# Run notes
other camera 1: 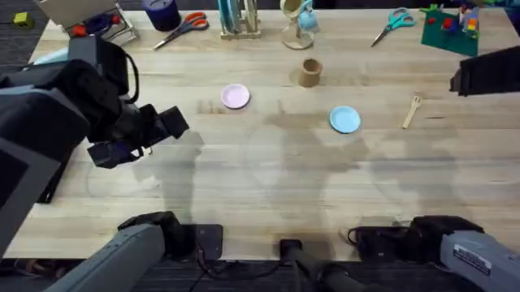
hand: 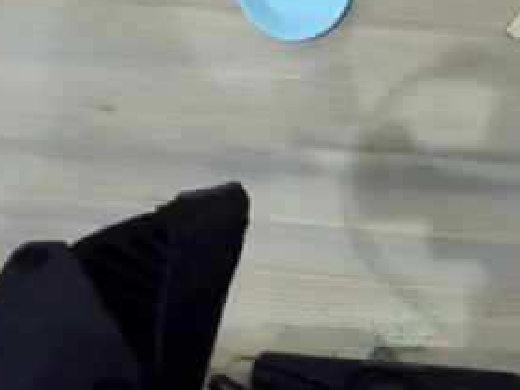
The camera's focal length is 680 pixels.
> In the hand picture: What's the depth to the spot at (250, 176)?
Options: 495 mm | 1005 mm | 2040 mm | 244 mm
495 mm
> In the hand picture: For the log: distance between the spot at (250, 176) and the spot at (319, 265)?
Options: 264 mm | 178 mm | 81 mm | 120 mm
81 mm
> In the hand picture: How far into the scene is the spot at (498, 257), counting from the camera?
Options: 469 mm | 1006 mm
469 mm
